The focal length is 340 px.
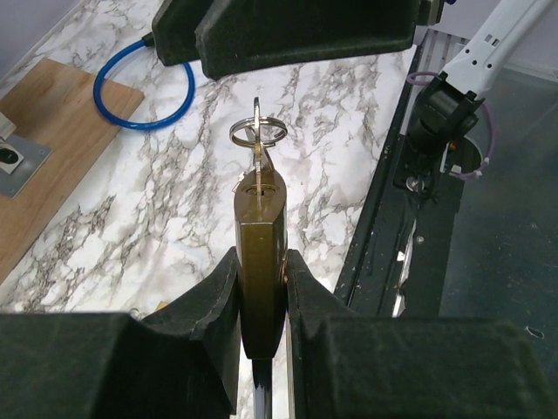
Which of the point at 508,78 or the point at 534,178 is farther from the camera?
the point at 508,78

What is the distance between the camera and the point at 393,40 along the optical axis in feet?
0.416

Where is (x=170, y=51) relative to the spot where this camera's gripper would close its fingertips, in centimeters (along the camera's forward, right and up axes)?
(-3.8, -3.0, 7.2)

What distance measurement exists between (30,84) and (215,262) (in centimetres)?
49.4

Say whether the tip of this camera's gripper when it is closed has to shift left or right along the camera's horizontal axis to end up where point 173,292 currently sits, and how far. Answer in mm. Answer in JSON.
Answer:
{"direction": "left", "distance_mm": 148}

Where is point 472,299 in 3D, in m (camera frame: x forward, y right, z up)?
(0.497, 0.280, -0.126)

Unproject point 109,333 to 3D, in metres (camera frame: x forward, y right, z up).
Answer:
(0.032, -0.016, -0.011)

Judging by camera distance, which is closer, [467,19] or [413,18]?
[413,18]

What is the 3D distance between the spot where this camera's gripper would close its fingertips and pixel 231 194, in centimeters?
41.8

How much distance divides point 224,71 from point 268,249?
53 mm

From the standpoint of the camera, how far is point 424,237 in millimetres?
536

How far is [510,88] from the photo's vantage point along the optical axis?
67.7 centimetres

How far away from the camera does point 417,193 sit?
566mm

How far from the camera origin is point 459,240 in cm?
53.6

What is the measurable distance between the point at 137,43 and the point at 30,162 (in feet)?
0.999

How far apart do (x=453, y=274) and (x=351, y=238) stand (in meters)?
0.161

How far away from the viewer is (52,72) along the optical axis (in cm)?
63.8

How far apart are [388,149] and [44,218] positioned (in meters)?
0.574

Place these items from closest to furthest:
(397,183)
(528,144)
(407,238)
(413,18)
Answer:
(413,18)
(407,238)
(397,183)
(528,144)

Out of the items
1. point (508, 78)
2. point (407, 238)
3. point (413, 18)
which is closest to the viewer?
point (413, 18)

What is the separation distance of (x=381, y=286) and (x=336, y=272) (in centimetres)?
6.8

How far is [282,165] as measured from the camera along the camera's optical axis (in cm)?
58.4

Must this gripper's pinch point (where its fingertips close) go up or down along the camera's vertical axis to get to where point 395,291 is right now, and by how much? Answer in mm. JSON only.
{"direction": "down", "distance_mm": 96}

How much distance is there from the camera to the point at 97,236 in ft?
1.697

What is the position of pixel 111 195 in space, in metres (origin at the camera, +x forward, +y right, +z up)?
(0.548, -0.275, 0.030)

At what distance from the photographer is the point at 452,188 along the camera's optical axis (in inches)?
22.64

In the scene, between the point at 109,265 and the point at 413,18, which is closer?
the point at 413,18
